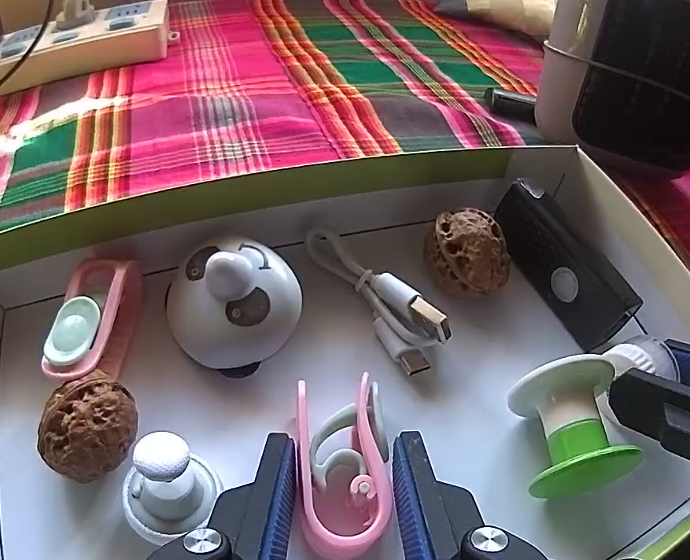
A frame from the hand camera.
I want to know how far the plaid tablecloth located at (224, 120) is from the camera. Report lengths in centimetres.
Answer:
23.1 cm
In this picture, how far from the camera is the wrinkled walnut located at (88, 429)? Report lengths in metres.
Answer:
0.100 m
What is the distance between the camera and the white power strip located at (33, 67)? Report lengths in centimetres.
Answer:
25.4 cm
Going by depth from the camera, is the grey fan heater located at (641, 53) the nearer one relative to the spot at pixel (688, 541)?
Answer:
no
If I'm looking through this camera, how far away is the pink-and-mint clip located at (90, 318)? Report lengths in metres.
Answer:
0.122 m
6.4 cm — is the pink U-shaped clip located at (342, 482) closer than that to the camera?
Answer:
no
